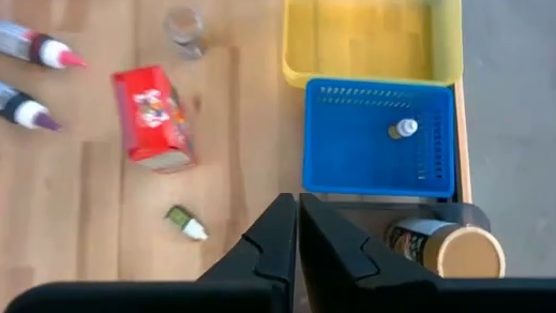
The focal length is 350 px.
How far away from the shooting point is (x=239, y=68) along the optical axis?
1.324 ft

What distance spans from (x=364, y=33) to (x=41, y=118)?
1.231ft

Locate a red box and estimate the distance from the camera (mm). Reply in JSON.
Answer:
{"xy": [152, 117], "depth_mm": 264}

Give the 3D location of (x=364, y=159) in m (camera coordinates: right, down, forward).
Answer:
(0.099, 0.003, 0.403)

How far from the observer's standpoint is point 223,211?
0.385 metres

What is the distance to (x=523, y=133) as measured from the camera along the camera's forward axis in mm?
1315

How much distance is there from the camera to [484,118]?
4.288 ft

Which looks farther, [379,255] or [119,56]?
[119,56]

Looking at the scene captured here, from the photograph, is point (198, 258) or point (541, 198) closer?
point (198, 258)

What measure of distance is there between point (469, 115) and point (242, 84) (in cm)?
117.7

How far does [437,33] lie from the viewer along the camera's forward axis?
1.315 feet

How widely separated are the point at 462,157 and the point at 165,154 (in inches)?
12.69

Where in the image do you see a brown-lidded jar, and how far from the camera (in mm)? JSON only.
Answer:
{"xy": [444, 246], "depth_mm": 283}

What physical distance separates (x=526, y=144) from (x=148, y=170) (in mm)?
1420

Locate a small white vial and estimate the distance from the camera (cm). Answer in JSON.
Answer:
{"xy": [404, 129], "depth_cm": 36.8}

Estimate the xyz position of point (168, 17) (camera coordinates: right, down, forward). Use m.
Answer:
(-0.111, -0.141, 0.349)

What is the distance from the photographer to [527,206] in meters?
1.284

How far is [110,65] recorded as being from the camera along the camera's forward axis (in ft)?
1.284

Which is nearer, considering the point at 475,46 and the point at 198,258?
the point at 198,258

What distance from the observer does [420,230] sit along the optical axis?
1.072ft
